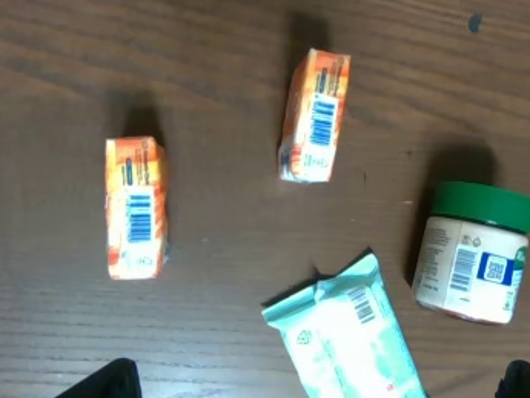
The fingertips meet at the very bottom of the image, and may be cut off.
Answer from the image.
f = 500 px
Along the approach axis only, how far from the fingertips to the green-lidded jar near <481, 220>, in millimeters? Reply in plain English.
Ignoring sideways offset, the green-lidded jar near <481, 220> is ahead of the fingertips along the tool axis by 204 millimeters.
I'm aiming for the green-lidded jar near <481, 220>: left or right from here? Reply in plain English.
With the gripper as reference, the green-lidded jar near <481, 220> sits to the right.
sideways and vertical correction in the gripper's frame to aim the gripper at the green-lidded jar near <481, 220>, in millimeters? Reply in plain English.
In the tool frame, pointing the fingers straight at the green-lidded jar near <481, 220> calls for a shift of 103 millimeters to the right and 68 millimeters down.
